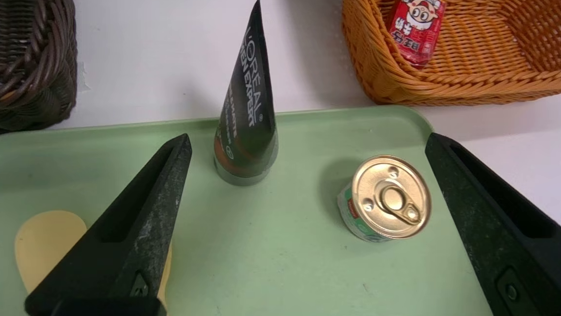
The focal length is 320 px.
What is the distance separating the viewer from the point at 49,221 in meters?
0.213

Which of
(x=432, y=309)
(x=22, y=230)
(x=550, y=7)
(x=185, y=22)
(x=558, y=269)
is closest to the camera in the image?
(x=558, y=269)

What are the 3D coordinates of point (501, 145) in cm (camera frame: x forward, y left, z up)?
(33.1, -23.5, 1.3)

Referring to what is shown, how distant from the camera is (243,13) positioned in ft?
1.101

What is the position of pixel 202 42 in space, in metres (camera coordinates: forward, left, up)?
(0.312, 0.078, 0.115)

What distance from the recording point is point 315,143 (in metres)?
0.287

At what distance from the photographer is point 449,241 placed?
27.7cm

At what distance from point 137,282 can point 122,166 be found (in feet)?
0.640

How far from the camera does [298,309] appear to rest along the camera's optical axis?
0.762 feet

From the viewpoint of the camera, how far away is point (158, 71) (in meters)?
0.290

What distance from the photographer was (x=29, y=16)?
10.61 inches

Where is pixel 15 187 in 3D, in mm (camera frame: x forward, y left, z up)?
(226, 191, -21)

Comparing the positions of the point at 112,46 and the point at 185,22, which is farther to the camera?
the point at 185,22

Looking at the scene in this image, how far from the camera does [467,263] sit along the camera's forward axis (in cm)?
27.2

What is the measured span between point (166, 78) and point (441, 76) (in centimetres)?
23.4

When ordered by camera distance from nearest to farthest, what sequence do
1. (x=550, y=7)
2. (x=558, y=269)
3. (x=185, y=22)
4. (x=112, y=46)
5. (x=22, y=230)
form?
(x=558, y=269) < (x=22, y=230) < (x=112, y=46) < (x=185, y=22) < (x=550, y=7)

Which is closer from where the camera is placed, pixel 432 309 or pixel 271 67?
pixel 432 309

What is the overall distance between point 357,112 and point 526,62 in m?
0.252

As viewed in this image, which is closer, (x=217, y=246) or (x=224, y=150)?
(x=224, y=150)

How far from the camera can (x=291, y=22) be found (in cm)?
34.4

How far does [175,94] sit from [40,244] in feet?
0.499

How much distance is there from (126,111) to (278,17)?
0.618ft
